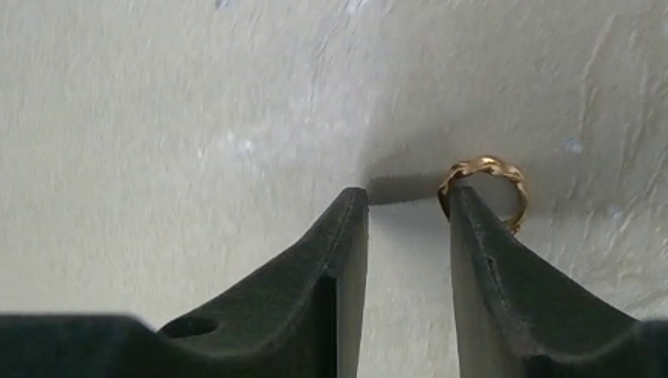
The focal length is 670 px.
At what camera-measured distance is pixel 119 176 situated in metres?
0.170

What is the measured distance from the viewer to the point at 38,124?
0.550ft

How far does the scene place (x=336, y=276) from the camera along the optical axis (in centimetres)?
9.6

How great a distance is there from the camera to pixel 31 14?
0.498 feet

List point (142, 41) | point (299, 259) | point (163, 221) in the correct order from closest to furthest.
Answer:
point (299, 259)
point (142, 41)
point (163, 221)

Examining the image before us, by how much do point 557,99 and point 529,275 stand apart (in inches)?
2.08

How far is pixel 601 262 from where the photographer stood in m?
0.150

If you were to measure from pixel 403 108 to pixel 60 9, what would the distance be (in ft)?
0.256

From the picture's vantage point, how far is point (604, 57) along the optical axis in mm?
124

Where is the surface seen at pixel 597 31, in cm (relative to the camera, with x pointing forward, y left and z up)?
(12.2, -5.1, 3.1)

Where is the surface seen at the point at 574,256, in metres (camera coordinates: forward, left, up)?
(0.151, -0.056, -0.016)

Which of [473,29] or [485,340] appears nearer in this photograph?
[485,340]

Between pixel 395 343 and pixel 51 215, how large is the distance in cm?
9.6

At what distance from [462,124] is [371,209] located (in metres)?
0.032

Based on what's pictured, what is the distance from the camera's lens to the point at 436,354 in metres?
0.177

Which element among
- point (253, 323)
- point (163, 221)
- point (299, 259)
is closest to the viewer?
point (253, 323)

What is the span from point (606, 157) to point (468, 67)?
3.5cm

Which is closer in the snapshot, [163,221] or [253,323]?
[253,323]

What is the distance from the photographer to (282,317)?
80 millimetres

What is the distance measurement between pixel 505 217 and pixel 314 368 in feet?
0.270

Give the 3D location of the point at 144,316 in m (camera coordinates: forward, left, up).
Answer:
(0.195, 0.052, -0.035)

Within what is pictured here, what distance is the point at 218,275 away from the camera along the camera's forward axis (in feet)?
0.592

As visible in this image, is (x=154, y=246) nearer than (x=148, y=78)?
No
